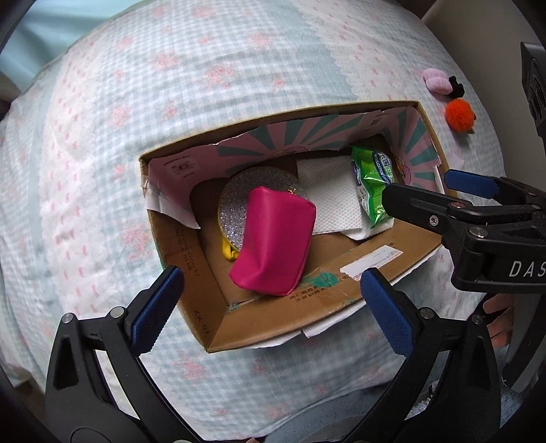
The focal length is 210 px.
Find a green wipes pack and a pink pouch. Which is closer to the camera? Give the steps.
Green wipes pack: pixel (372, 168), depth ≈ 22.9 cm
Pink pouch: pixel (270, 263), depth ≈ 18.5 cm
Compare the depths: 18.5 < 22.9
Closer: pink pouch
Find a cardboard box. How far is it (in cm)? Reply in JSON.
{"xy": [224, 316], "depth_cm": 19.7}
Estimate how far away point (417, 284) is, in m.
0.266
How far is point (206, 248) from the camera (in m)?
0.232
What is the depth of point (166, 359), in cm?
21.2
